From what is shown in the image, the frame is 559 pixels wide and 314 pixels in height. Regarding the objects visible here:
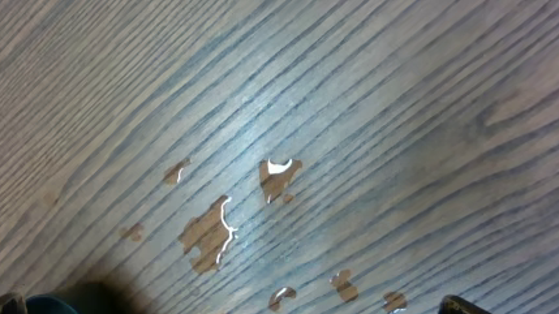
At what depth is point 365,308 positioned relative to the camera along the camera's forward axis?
0.748 ft

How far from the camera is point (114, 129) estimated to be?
0.801 ft

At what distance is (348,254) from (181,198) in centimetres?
9.7

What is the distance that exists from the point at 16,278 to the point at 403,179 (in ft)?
0.816

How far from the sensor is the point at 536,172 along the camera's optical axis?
0.700 feet

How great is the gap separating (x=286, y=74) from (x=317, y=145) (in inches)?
1.61

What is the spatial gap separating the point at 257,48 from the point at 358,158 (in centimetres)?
7.9

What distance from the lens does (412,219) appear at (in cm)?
22.2

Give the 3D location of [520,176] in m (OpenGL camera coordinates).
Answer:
(0.113, -0.009, -0.214)

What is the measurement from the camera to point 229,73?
232mm

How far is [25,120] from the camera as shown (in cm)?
25.2

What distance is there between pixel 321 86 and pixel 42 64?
17.2cm

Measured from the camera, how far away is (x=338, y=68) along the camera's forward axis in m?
0.224

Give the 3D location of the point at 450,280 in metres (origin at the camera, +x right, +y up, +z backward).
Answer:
(0.084, -0.062, -0.221)

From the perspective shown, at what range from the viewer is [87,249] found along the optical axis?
9.87 inches

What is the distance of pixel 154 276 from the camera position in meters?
0.245

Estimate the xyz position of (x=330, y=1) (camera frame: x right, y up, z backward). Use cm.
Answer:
(2.5, 8.0, -22.3)

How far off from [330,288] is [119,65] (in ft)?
0.572
